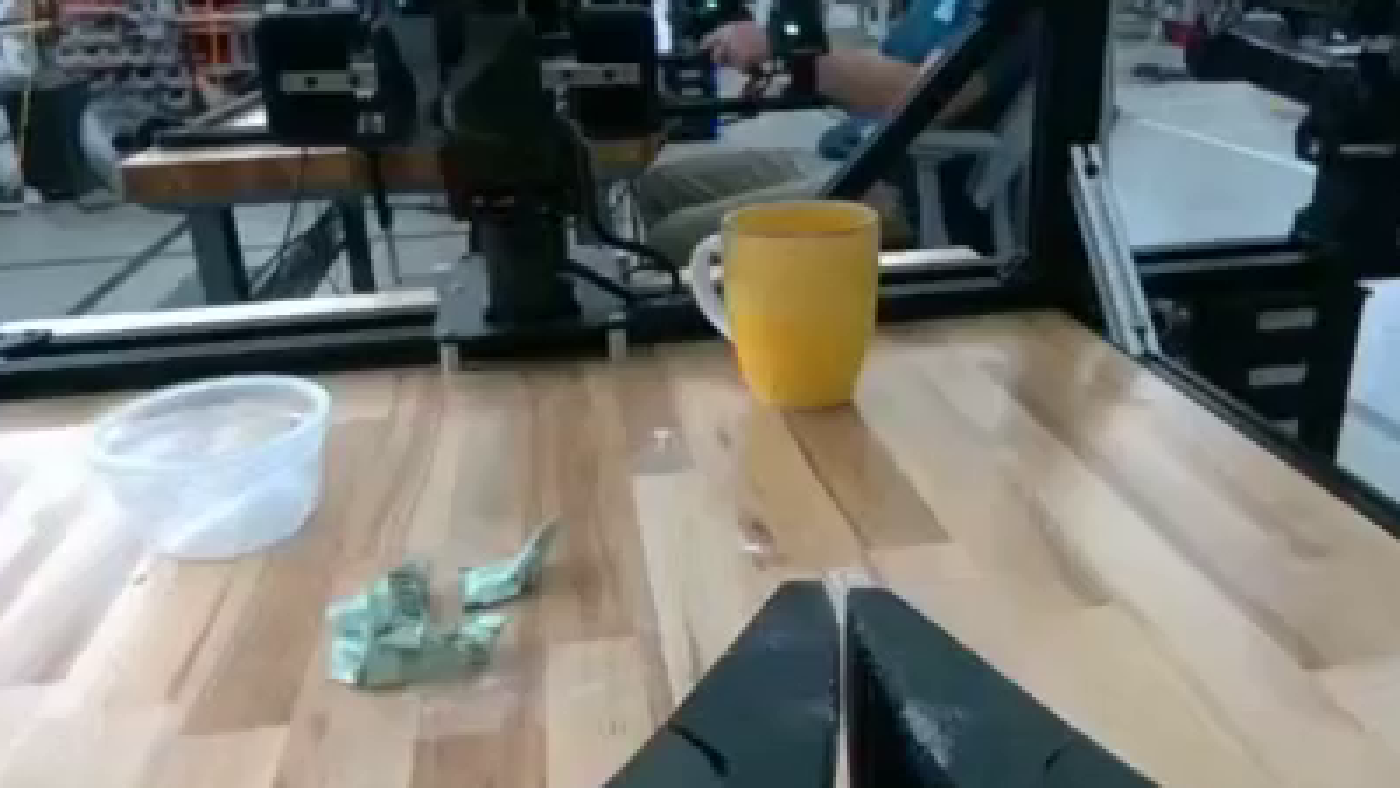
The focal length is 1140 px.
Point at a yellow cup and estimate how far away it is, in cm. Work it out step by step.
Location: (789, 313)
Edges: (785, 204), (785, 408)
Span in pixels = 408 - 204 = 204 px
Actual span: about 11.2 cm
Distance from the camera = focal length * actual span / span in pixels = 1140 * 11.2 / 204 = 62.6 cm
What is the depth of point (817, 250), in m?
0.590
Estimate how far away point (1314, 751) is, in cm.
35.8
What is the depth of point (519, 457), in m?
0.594
